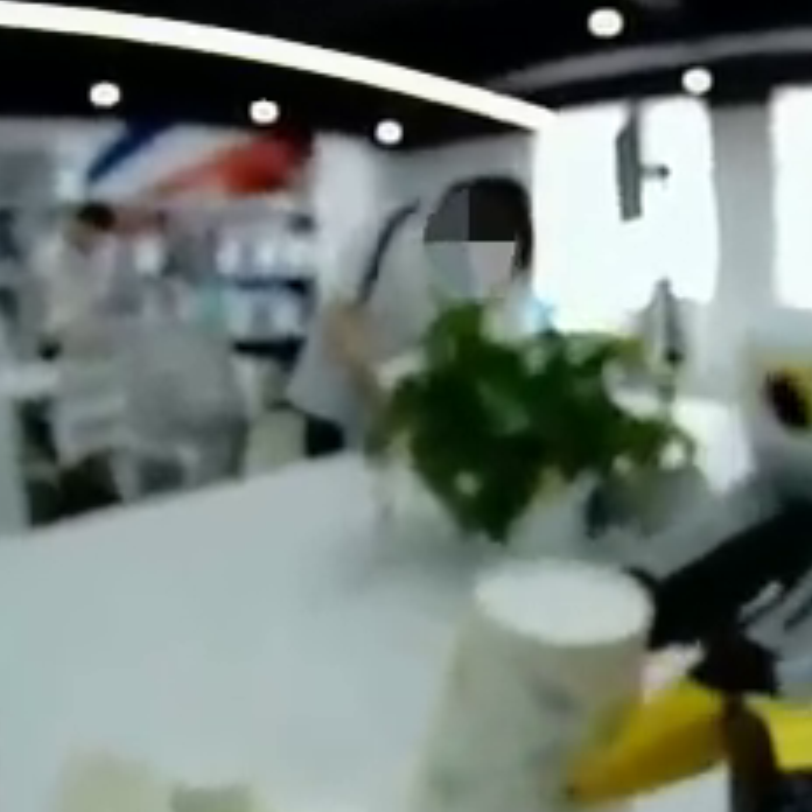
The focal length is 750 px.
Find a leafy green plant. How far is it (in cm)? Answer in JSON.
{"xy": [495, 425], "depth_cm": 76.5}
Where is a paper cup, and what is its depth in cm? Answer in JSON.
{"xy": [551, 645], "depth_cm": 18.2}
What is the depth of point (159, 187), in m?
5.602
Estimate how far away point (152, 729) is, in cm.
56.1
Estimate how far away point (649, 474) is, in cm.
84.9
